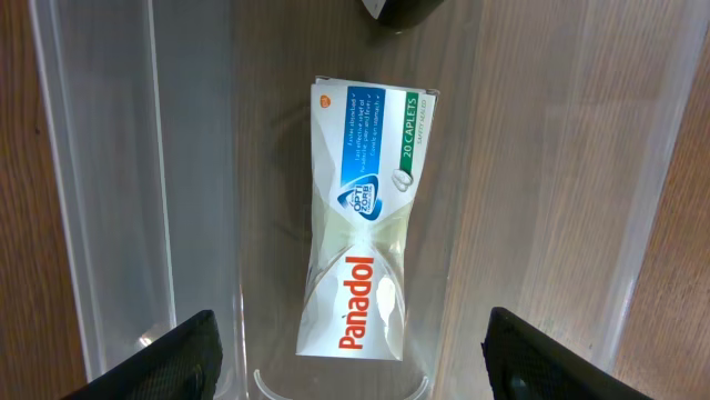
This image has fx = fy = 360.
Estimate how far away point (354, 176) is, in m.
0.141
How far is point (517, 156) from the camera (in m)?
0.180
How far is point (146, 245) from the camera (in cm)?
18.9
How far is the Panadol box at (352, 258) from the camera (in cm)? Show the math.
Actual span ≈ 11.9 cm
Opposite edges: (340, 357), (375, 85)
Span in pixels = √((375 - 340)² + (357 - 85)²) = 274 px
Depth = focal length × actual span / span in pixels = 360 × 11.9 / 274 = 15.6 cm
